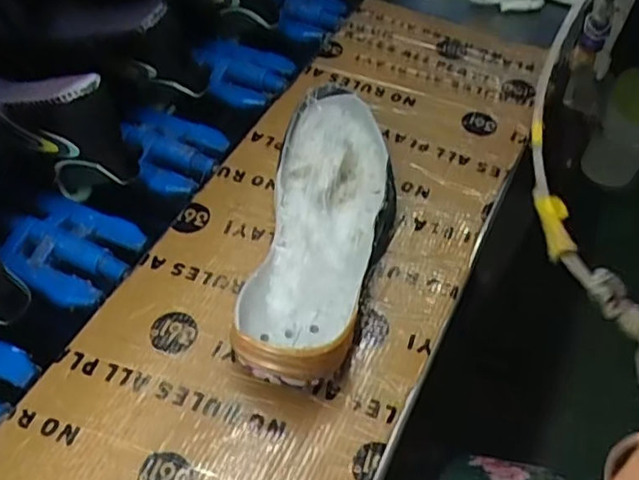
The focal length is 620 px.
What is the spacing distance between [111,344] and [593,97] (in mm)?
593

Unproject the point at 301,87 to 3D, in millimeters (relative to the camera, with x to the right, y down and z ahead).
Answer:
(-18, -154, 628)

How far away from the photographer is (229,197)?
1.762 ft

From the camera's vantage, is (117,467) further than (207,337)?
No

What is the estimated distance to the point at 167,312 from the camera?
46.2 cm

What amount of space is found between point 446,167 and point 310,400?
25.9 centimetres

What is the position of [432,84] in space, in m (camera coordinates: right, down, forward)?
(0.117, -0.160, 0.645)

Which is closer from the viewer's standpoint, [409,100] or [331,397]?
[331,397]

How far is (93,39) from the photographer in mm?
594

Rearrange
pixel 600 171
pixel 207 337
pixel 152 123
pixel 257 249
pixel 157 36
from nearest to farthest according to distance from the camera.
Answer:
1. pixel 207 337
2. pixel 257 249
3. pixel 157 36
4. pixel 152 123
5. pixel 600 171

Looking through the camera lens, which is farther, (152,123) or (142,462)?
(152,123)

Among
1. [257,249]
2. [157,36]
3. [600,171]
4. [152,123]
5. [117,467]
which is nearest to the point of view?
[117,467]

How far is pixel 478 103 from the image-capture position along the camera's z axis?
620 millimetres

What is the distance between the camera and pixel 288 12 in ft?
2.42

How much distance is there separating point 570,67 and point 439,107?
0.572 ft

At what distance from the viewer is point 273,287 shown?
0.45m

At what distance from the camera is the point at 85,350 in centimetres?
43.8

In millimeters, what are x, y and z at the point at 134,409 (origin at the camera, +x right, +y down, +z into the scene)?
(-123, 113, 415)

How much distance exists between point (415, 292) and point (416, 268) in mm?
20

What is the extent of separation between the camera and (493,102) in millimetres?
615

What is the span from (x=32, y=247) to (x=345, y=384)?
0.993 ft

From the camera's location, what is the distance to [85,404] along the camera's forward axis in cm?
41.5

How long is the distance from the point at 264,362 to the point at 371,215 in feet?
0.54
